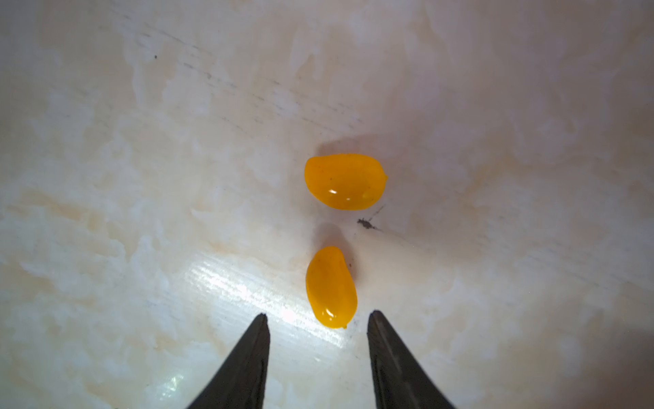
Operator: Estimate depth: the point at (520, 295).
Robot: 5.1 in
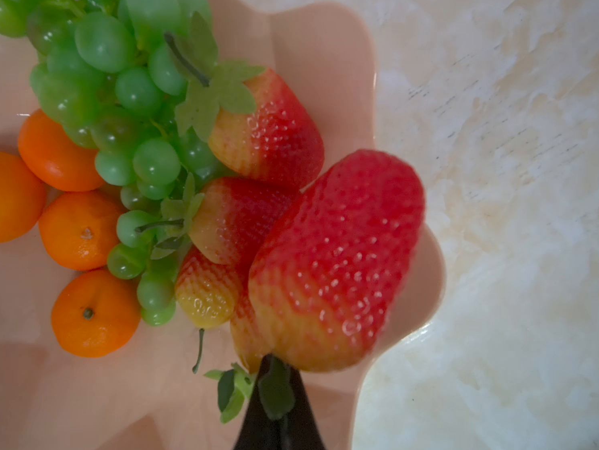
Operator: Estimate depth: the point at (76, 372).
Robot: 5.8 in
